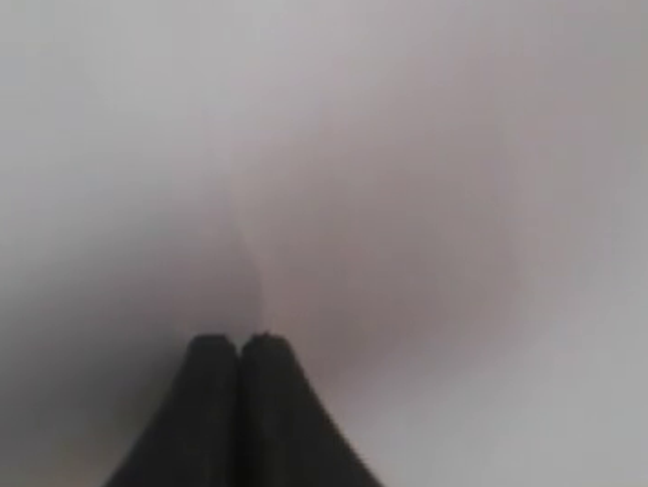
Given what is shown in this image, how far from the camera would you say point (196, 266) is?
4.93 inches

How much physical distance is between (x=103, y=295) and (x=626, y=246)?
132 mm

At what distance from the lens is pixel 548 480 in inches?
8.05

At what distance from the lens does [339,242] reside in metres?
0.14

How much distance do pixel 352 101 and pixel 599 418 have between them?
4.39 inches

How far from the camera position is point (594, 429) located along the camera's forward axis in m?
0.21

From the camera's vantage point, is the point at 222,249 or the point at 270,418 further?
the point at 222,249

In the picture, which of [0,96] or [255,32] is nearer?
[0,96]

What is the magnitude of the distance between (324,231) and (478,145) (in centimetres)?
3.9

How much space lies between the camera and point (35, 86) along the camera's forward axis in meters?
0.10

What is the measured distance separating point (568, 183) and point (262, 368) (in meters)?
0.10

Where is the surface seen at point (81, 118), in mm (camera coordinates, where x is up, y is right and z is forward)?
(15, -30, 108)

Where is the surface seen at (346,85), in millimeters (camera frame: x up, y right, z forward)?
(24, 4, 138)

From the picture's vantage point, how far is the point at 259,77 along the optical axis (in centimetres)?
12.6

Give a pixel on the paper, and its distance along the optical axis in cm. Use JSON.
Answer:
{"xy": [414, 129], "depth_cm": 15.1}

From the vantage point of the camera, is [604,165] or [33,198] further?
[604,165]

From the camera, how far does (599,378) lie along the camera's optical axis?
0.21 metres

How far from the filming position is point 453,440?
177 mm
